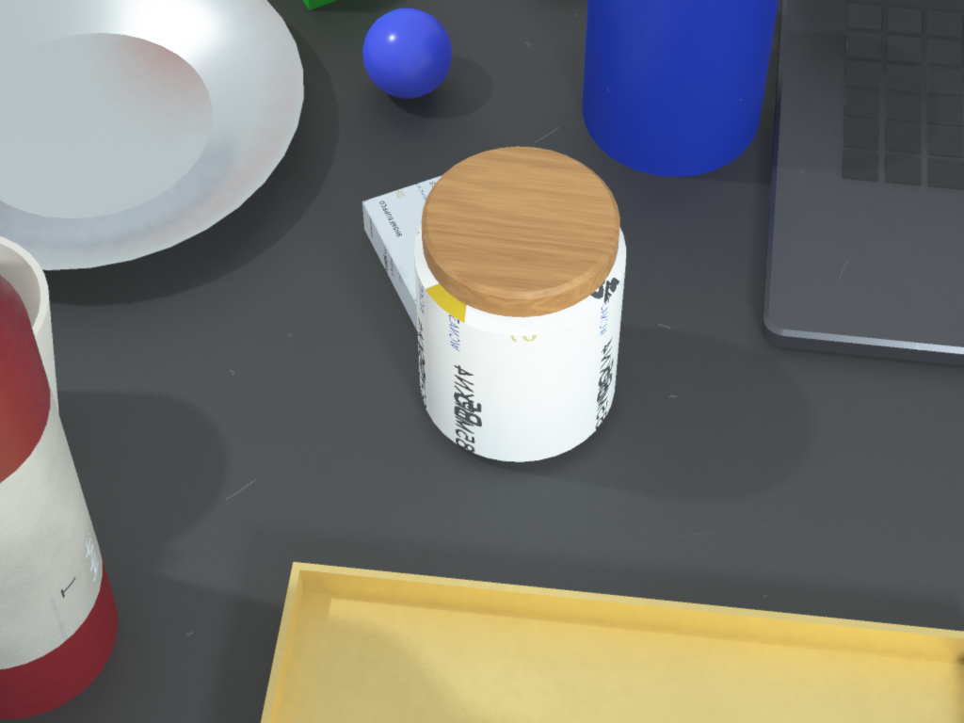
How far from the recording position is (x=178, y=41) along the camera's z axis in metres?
0.97

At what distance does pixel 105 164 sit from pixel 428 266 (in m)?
0.23

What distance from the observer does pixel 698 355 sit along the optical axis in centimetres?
86.4

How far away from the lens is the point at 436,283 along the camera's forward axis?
766 mm

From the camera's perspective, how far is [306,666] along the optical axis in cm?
77.5

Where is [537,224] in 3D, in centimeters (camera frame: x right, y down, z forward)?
(2.1, -5.2, 76.2)

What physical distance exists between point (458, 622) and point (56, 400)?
187 mm

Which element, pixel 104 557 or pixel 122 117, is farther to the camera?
pixel 122 117

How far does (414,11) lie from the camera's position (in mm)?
931

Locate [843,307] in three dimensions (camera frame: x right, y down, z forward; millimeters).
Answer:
(154, -23, 864)

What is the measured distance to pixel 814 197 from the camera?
2.954ft

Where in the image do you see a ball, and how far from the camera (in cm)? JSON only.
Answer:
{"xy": [407, 53], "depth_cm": 92.0}

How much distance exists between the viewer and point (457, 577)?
801 millimetres

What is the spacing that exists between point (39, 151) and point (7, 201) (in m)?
0.03

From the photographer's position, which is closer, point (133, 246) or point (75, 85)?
point (133, 246)

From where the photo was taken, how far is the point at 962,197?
90.0cm

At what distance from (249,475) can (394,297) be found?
10.8 cm

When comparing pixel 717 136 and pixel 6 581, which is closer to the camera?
pixel 6 581
